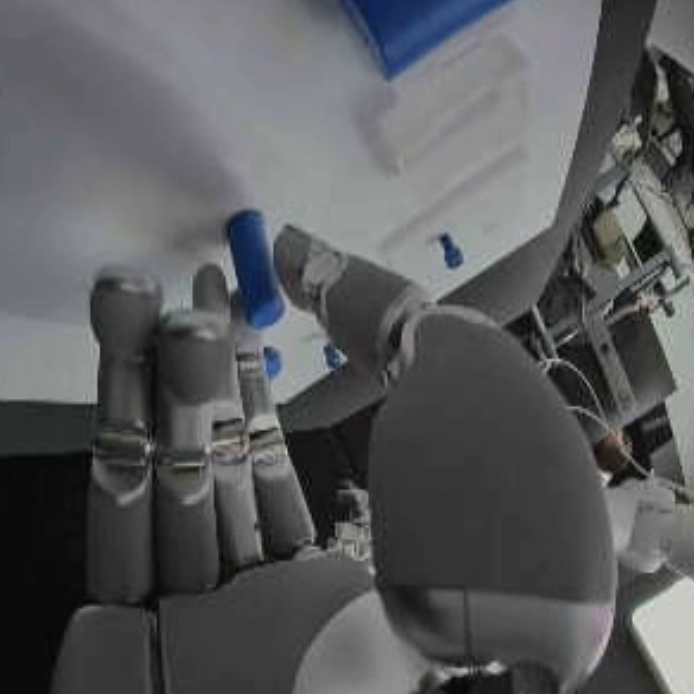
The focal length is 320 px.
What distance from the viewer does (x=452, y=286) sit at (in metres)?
0.332

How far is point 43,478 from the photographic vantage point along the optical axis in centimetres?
24.3

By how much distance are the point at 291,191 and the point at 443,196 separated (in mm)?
102

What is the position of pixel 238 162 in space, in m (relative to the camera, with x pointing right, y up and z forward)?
(-0.042, 0.059, 0.114)

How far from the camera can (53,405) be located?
0.181 meters

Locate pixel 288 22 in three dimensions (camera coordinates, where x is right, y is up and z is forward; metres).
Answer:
(-0.017, 0.083, 0.081)

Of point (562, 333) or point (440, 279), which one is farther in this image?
point (562, 333)

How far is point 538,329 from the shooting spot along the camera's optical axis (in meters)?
1.177

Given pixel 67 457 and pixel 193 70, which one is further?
pixel 67 457

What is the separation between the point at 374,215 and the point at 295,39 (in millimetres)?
102

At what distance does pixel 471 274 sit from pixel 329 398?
1.071 ft

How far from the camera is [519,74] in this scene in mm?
126

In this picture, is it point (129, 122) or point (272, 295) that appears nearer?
point (129, 122)

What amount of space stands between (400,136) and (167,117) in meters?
0.101

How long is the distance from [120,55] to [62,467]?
38.3 centimetres

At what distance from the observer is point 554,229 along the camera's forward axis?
1.073ft

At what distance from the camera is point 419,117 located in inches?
5.20

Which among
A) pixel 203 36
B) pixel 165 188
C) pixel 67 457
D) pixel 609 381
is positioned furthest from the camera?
pixel 609 381

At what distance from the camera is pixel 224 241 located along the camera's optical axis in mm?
142

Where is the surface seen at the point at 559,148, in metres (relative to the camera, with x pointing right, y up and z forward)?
(0.157, 0.117, 0.191)

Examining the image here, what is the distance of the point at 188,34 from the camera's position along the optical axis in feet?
0.229

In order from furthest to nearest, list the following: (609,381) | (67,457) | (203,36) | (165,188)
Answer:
(609,381) > (67,457) > (165,188) > (203,36)
